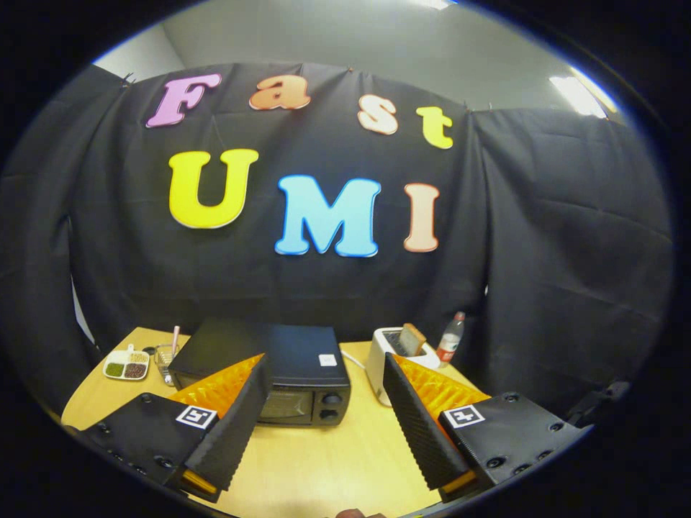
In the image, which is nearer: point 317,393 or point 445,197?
point 317,393

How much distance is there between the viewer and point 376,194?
85.0 cm

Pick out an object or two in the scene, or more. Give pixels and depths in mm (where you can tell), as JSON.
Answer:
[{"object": "bottle", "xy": [450, 338], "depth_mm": 615}, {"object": "wooden table", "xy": [312, 467]}, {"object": "white toaster", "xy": [378, 375]}, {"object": "black toaster oven", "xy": [290, 374], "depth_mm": 340}, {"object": "clear cup", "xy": [164, 360]}]

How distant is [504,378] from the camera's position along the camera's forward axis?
2.237 feet

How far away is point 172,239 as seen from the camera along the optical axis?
651 mm

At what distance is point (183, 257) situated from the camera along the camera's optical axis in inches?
26.45

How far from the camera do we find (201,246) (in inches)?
27.16

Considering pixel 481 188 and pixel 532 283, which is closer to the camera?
pixel 532 283

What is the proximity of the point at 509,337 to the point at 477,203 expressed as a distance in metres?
0.69

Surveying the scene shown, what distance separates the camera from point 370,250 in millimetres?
867

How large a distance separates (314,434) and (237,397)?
1.446 feet

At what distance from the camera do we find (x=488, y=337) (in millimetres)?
813

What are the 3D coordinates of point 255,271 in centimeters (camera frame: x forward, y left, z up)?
(75.8, 30.3, -4.7)

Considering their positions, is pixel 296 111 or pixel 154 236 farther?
pixel 296 111

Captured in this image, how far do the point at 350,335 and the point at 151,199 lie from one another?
0.97 metres

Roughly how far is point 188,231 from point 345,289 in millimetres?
612

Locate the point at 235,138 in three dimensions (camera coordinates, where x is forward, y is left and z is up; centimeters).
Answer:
(67.8, 38.5, 50.6)

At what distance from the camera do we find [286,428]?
363 millimetres
